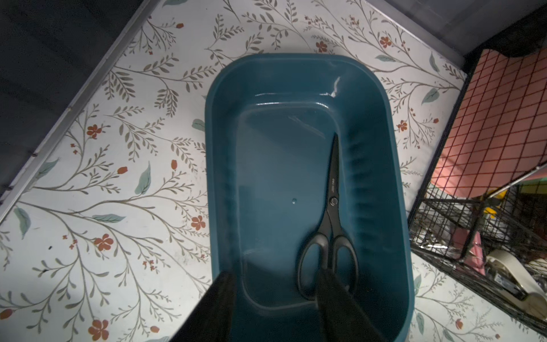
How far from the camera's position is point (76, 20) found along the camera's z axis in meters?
0.20

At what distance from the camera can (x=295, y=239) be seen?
0.22 m

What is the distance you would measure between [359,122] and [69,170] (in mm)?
305

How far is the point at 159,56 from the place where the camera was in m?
0.21

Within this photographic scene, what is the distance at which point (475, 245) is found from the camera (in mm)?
211

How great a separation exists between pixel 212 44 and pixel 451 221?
1.168 feet

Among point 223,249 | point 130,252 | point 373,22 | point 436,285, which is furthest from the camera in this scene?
point 373,22

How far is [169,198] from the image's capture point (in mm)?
201

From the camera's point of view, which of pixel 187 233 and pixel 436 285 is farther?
pixel 436 285

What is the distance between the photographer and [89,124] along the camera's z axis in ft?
0.65

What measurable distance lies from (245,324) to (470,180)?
29.2 centimetres

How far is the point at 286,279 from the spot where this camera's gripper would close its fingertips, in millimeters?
132

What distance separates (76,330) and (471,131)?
47.7 centimetres

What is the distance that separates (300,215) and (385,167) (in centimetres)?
9.9

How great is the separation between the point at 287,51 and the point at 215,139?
15.0cm

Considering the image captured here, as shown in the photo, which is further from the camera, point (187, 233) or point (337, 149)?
point (337, 149)

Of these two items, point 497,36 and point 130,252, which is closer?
point 130,252

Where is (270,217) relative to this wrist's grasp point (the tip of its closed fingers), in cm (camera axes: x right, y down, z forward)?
(-0.3, -0.1, 11.9)

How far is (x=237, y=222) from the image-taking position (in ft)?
0.68

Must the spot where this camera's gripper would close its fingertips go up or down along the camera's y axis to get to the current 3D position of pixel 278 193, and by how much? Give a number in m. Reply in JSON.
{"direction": "up", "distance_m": 0.025}

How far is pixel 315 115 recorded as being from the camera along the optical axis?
0.763 ft

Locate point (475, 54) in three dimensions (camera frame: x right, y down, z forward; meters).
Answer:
(0.302, -0.161, 0.284)

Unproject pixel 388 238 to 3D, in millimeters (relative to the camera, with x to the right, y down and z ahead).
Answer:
(112, 62, 187)

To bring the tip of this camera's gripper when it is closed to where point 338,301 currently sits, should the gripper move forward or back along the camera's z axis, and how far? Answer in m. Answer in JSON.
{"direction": "back", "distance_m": 0.026}

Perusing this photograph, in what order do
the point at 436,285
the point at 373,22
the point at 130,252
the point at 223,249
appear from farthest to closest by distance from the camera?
the point at 373,22 > the point at 436,285 > the point at 130,252 > the point at 223,249

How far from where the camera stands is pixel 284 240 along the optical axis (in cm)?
21.4

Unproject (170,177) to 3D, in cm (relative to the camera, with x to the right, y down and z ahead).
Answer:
(-10.9, 0.8, 20.4)
